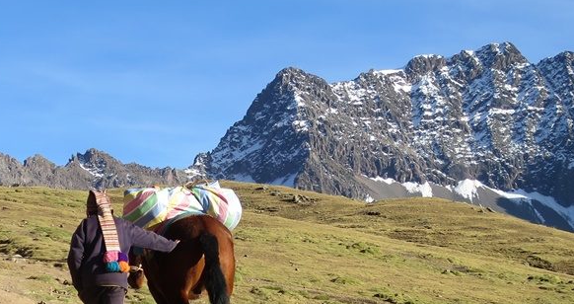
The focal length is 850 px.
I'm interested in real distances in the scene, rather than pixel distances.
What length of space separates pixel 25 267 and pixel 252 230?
165 ft

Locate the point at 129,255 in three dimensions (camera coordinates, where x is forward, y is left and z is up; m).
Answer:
(12.76, 2.38, -1.56)

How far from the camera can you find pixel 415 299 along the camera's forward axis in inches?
1883

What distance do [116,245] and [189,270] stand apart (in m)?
1.43

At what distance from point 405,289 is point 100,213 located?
139 feet

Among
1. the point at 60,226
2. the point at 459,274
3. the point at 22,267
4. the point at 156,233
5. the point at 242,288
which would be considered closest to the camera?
the point at 156,233

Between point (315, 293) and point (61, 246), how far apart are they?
1305 cm

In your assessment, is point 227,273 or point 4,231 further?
point 4,231

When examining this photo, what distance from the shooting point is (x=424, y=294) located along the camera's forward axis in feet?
170

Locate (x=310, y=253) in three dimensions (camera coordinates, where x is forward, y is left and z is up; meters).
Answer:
(67.46, -1.83, -8.03)

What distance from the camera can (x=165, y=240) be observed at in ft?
42.1

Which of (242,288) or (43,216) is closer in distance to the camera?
(242,288)

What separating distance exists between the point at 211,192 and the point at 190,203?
2.36 feet

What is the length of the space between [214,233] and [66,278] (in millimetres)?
14578

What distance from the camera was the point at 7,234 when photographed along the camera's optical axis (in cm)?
4511

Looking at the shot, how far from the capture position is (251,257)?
186 feet

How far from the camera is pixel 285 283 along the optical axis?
4527cm

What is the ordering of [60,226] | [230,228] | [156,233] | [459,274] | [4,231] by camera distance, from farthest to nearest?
[459,274] → [60,226] → [4,231] → [230,228] → [156,233]

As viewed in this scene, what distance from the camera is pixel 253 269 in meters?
49.1

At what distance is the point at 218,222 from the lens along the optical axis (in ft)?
45.3

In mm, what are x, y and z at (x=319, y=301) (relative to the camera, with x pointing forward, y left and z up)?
(39387, -1482, -6933)

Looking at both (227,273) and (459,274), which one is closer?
(227,273)

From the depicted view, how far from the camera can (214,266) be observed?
13.0 m
